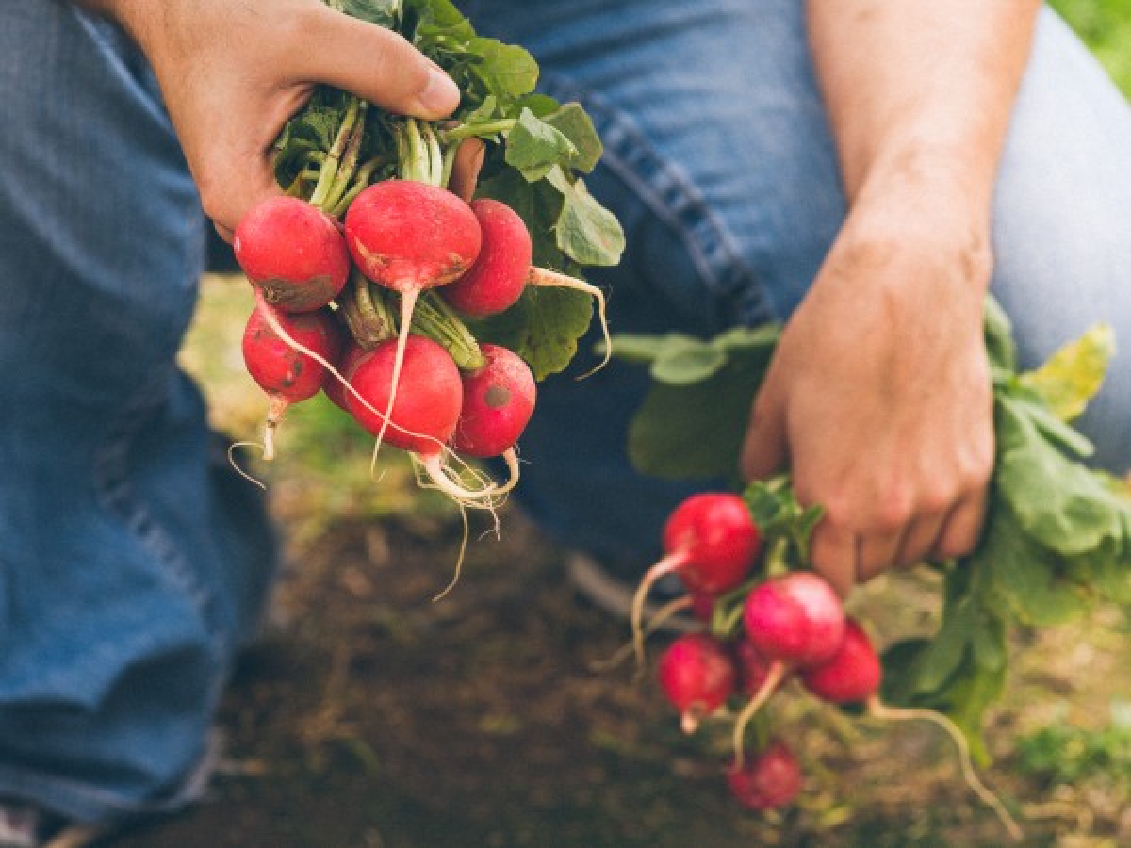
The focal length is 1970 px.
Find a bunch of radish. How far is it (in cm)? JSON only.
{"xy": [764, 647], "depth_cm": 80.0}
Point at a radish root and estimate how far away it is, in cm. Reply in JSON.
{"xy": [379, 413], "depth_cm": 61.5}
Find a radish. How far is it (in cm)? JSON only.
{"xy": [409, 249], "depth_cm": 59.7}
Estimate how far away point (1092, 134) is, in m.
0.940
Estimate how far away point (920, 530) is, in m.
0.808
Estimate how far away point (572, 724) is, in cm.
97.0
